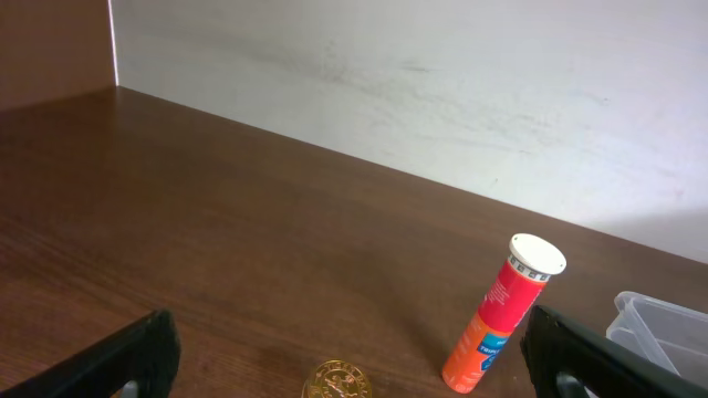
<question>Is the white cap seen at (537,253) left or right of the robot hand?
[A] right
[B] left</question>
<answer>A</answer>
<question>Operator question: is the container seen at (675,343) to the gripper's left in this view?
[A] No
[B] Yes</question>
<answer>A</answer>
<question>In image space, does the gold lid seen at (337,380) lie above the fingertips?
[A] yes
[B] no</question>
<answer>B</answer>
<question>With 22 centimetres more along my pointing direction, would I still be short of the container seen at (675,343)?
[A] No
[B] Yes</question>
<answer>A</answer>
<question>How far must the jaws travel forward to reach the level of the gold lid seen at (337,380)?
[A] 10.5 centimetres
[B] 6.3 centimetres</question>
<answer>A</answer>
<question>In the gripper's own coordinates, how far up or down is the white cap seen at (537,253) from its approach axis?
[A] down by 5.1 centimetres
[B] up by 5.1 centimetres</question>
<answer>A</answer>
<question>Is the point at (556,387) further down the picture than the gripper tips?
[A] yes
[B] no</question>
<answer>A</answer>
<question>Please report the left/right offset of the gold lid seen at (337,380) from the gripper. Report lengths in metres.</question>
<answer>left by 0.012 metres</answer>
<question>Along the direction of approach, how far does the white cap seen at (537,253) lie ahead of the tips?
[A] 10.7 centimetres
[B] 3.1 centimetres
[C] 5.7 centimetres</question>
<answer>A</answer>
